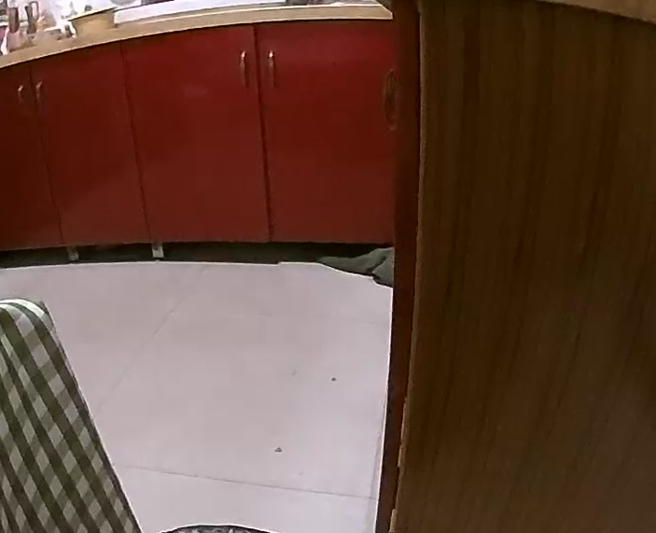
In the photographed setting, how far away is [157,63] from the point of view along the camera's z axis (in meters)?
1.51

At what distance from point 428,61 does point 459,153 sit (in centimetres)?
8.0

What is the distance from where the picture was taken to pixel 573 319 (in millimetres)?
507

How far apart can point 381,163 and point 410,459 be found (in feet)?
3.62

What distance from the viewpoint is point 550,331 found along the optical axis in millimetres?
517

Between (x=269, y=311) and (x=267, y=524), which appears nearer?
(x=267, y=524)

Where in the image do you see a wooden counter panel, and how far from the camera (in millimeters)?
(633, 293), 486 millimeters

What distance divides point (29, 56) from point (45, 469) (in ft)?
5.22

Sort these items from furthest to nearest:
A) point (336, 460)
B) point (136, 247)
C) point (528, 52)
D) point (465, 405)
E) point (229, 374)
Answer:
1. point (136, 247)
2. point (229, 374)
3. point (336, 460)
4. point (465, 405)
5. point (528, 52)

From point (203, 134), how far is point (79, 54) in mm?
459

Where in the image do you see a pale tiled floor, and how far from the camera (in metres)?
(241,386), 1.180 metres

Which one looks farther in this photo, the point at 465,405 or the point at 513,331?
the point at 465,405

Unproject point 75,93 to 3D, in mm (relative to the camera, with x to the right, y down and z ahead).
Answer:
(-730, -562, 1570)

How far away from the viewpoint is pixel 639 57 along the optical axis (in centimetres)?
39.8

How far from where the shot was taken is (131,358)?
1285 millimetres

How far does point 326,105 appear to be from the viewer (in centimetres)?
153.2

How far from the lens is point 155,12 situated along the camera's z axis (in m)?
1.94

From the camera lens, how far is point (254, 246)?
185.5cm

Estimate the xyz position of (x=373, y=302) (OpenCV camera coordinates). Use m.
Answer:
(0.120, 0.094, 1.507)
